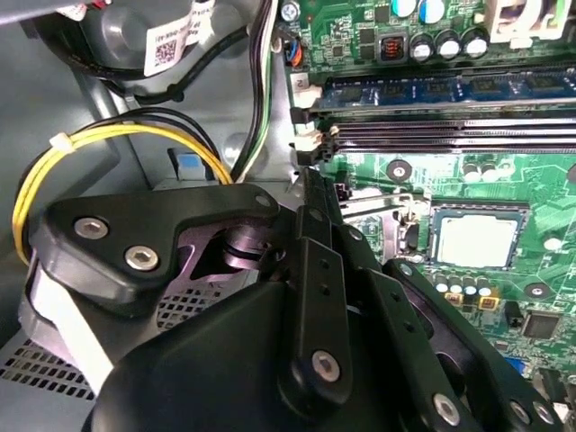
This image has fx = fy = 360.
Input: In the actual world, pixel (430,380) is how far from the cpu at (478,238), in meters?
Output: 0.125 meters.
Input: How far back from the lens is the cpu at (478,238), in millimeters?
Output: 175 millimeters.
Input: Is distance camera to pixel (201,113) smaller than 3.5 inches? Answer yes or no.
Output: No.
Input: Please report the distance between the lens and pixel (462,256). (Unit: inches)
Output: 7.2 inches.
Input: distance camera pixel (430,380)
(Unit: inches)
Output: 2.8 inches.
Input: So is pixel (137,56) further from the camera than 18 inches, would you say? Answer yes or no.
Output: No.
